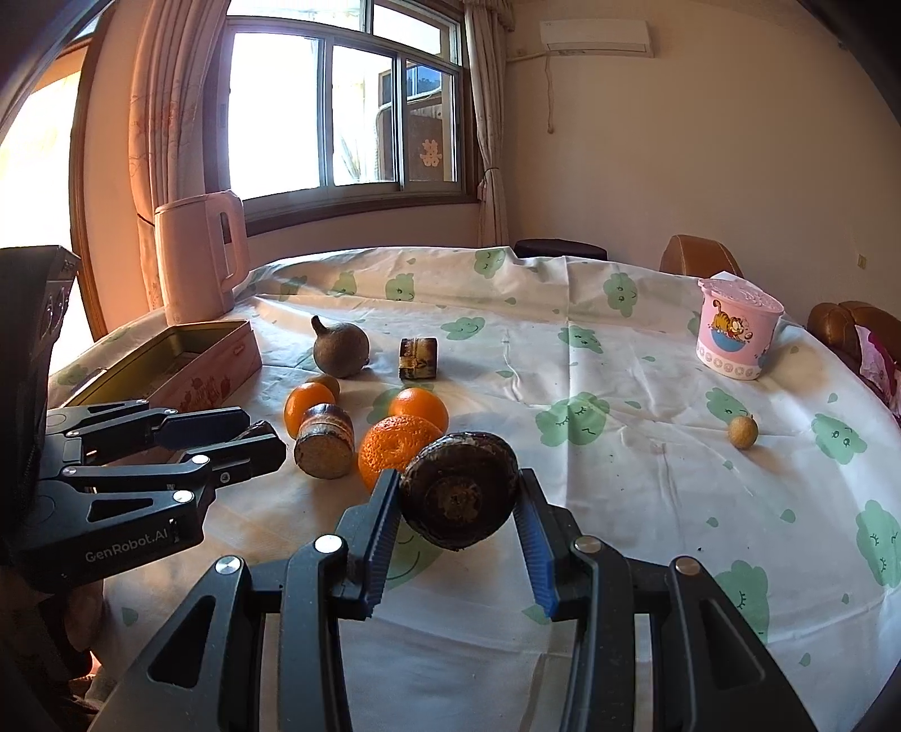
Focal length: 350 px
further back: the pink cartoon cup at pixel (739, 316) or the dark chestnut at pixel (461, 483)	the pink cartoon cup
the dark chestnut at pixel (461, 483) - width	4.1 centimeters
